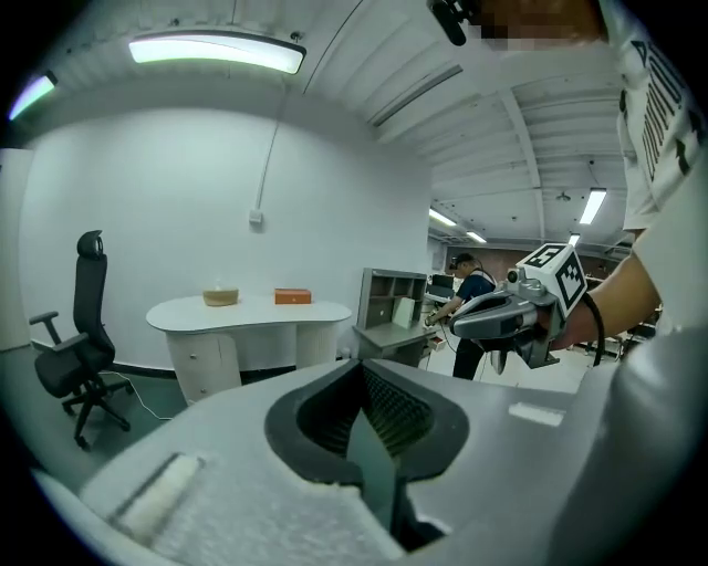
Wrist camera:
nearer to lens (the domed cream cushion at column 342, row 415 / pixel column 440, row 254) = No domed cream cushion in view
